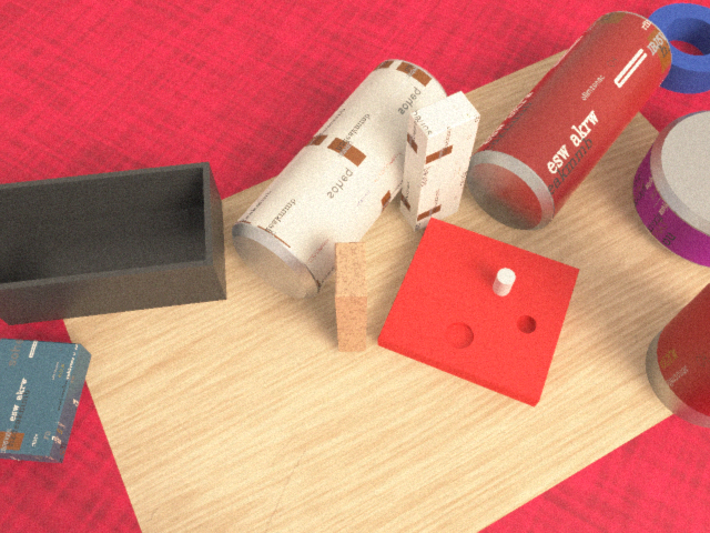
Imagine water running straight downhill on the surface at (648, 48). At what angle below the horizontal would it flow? 29°
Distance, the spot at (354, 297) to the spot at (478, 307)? 8.5 centimetres
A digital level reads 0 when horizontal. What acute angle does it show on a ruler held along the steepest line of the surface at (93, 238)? 0°
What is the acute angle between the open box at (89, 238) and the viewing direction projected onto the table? 83°
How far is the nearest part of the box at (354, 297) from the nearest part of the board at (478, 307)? 0.6 centimetres
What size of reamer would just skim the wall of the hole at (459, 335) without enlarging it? 1.4 centimetres
